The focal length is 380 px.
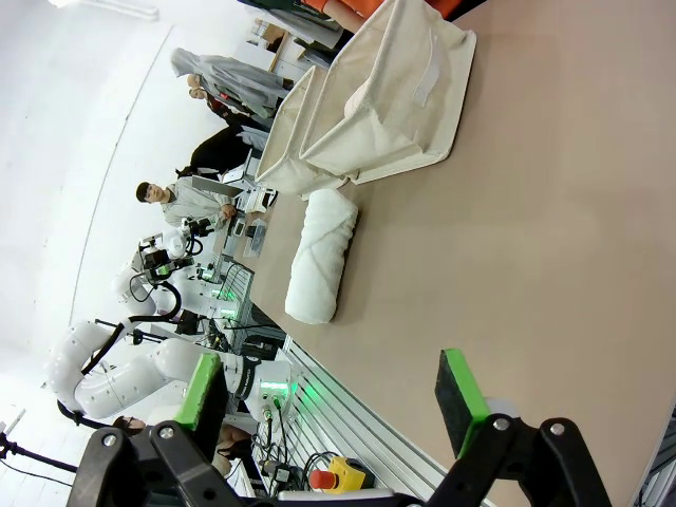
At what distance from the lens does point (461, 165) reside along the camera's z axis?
1.400 ft

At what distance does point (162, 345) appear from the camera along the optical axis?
90.4cm

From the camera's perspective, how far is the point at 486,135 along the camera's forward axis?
39.6cm

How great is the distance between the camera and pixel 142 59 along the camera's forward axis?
4.446 m

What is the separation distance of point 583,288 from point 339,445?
65.6cm

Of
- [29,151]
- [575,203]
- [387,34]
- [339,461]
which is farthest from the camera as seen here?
[29,151]

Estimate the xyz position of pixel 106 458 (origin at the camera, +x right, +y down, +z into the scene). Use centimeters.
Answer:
(-6.0, 5.1, 7.6)

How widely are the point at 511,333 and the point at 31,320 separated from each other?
5.344m

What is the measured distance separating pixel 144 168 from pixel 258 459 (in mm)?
4479

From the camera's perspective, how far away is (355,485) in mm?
608

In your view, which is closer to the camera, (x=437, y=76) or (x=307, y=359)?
(x=437, y=76)

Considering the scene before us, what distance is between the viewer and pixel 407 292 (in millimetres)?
459

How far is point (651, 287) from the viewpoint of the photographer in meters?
0.197

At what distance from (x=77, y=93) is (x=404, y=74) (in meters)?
5.555

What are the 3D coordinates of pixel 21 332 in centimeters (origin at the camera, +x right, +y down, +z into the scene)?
(-407.2, 89.6, 360.7)

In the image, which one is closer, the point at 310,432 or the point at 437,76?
the point at 437,76

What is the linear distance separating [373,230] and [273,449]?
2.624 ft

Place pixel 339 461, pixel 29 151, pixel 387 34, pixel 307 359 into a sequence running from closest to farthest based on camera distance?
pixel 387 34 → pixel 339 461 → pixel 307 359 → pixel 29 151

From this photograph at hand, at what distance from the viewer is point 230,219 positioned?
124.54 inches

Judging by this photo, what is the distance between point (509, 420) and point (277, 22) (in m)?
2.633

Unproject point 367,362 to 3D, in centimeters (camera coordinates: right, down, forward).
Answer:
(3.5, 13.3, 49.3)

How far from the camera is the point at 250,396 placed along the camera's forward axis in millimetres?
1027

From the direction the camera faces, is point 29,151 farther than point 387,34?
Yes
